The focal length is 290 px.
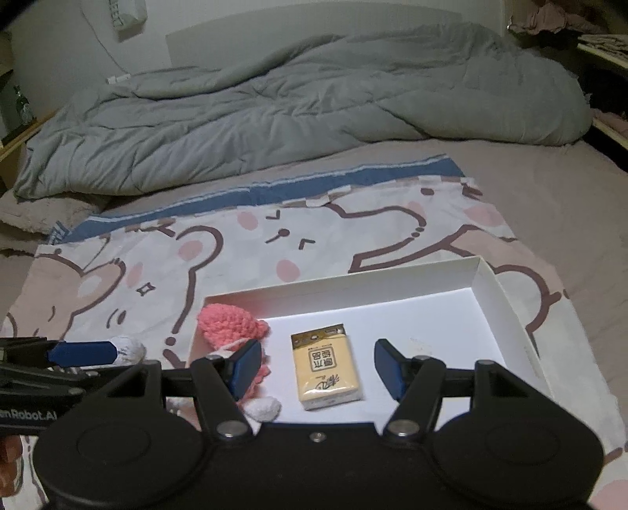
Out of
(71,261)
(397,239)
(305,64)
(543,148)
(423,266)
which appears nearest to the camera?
(423,266)

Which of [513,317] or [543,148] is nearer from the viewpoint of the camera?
[513,317]

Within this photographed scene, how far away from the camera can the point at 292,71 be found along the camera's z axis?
72.0 cm

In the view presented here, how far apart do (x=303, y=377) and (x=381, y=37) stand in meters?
0.974

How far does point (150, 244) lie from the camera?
43.8cm

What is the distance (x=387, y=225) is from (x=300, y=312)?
18.7 centimetres

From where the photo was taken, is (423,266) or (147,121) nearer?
(423,266)

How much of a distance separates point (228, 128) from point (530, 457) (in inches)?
27.90

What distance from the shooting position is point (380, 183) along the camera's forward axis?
47.2cm

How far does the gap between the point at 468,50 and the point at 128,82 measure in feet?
3.717

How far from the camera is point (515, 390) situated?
0.220 ft

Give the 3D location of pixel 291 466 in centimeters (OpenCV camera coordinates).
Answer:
(-0.6, 3.6, 4.6)

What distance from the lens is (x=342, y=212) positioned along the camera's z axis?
439 millimetres

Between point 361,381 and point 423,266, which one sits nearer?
point 361,381

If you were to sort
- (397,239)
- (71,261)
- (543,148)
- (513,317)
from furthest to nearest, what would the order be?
(543,148) > (71,261) > (397,239) > (513,317)

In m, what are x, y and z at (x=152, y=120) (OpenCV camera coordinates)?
(-0.461, -0.416, 0.620)

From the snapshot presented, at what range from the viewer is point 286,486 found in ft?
0.133

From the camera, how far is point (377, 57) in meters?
0.692

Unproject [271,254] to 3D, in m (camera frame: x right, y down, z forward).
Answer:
(-0.069, -0.026, 0.404)

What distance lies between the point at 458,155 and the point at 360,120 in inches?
9.23

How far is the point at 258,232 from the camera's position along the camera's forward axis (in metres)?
0.435

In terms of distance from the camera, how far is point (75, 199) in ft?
1.802

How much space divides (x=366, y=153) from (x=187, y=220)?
1.291ft
